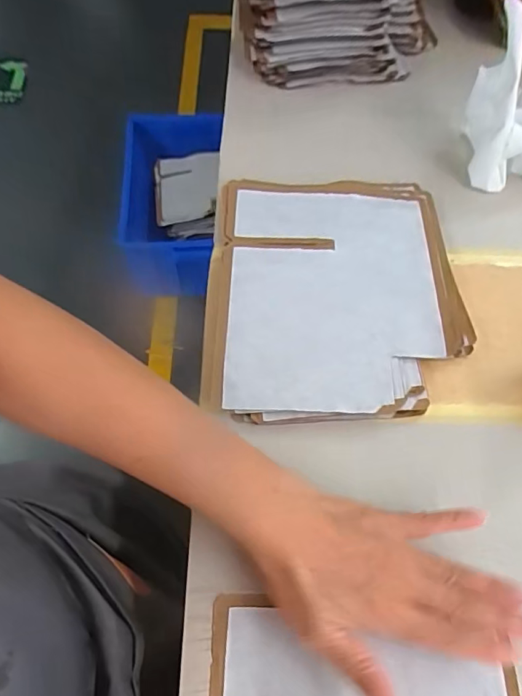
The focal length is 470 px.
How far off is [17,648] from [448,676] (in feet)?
0.849

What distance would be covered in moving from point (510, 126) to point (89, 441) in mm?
473

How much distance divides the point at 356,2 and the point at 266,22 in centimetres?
9.5

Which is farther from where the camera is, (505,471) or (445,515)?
(505,471)

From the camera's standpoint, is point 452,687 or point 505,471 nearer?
point 452,687

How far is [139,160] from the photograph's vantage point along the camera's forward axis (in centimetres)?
147.9

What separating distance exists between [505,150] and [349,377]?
0.954ft

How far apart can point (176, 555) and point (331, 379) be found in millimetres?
234

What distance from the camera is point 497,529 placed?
1.062 feet

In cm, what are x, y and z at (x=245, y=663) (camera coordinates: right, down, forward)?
(-1.0, 20.0, 26.4)

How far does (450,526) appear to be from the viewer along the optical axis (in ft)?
0.964

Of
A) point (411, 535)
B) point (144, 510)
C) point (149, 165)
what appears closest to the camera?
point (411, 535)

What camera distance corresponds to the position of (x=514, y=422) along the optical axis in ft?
1.212

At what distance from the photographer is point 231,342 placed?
0.389m

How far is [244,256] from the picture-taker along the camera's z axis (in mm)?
450

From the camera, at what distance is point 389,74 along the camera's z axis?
61.6 cm

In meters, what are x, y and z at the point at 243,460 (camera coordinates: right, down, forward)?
(-0.011, 0.071, 0.278)

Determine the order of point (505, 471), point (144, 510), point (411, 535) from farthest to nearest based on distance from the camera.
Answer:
1. point (144, 510)
2. point (505, 471)
3. point (411, 535)

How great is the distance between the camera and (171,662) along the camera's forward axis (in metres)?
0.317

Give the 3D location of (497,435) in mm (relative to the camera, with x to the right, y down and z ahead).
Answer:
(189, 74, 363)

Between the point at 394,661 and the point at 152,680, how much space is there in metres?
0.177

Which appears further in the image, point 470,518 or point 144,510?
point 144,510

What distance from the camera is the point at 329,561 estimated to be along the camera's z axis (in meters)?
0.258
